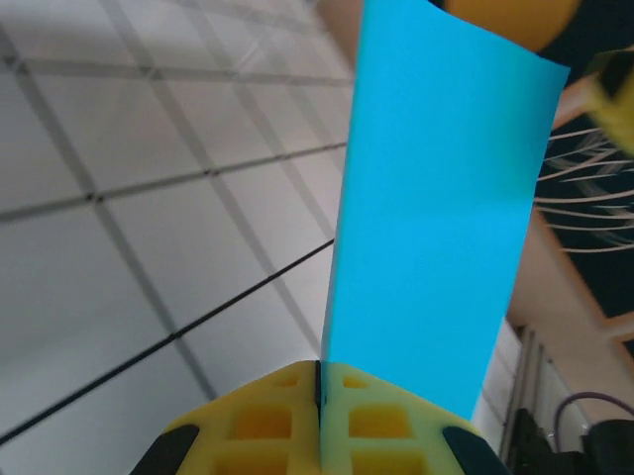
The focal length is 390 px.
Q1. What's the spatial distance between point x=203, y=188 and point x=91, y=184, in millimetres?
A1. Approx. 83 mm.

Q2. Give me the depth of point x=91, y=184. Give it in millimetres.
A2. Approx. 247 mm.

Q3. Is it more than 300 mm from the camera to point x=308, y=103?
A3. Yes.

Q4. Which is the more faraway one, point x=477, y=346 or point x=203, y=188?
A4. Point x=203, y=188.

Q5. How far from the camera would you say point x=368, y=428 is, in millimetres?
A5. Approx. 71 mm.

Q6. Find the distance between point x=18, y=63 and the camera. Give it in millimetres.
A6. Approx. 249 mm.

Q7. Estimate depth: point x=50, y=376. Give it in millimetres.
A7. Approx. 188 mm.

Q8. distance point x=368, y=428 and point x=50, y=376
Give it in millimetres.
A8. Approx. 184 mm.

